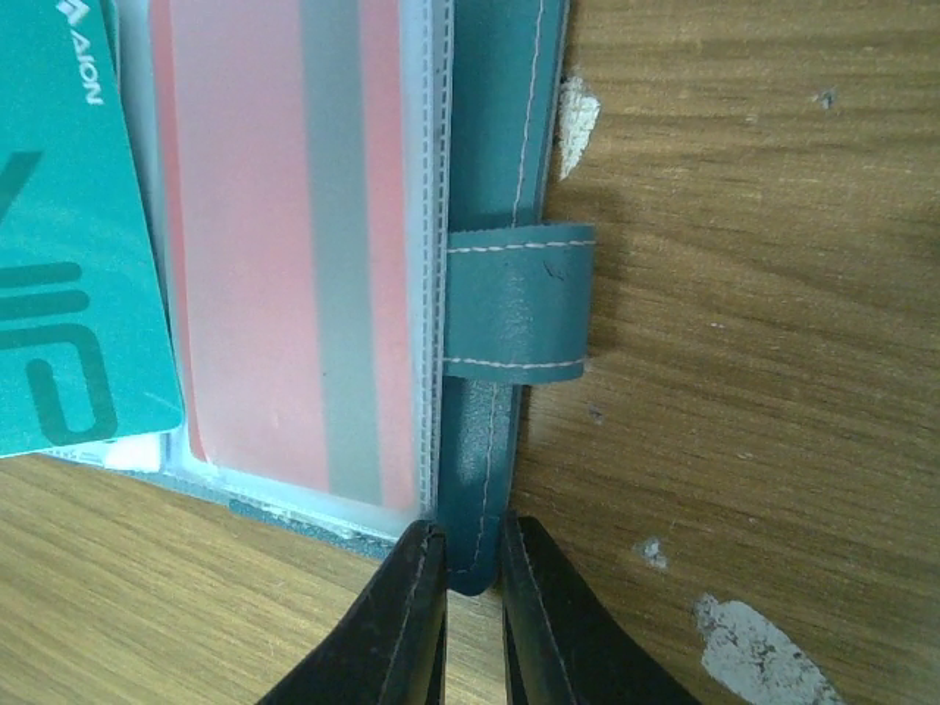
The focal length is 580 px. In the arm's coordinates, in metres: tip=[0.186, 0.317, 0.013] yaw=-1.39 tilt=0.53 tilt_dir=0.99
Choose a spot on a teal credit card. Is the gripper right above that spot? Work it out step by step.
Teal credit card: at (85, 353)
Going straight down, the gripper lands at: (475, 552)
Error right in the picture ~ -0.071 m
Error up in the picture ~ 0.032 m
Picture right, in the arm's axes = (cos(yaw), sin(yaw)) = (cos(-1.39), sin(-1.39)) = (0.180, -0.984)
Picture up, in the arm's axes = (-sin(yaw), cos(yaw)) = (0.984, 0.180)
Move = error right * picture right + error up * picture up = -0.071 * (0.180, -0.984) + 0.032 * (0.984, 0.180) = (0.019, 0.076) m
Goal = tip + move = (0.186, 0.317) + (0.019, 0.076) = (0.205, 0.393) m
Distance to move = sqrt(0.019**2 + 0.076**2) = 0.078 m
Lined up (within 0.02 m)? 0.078 >= 0.02, so no
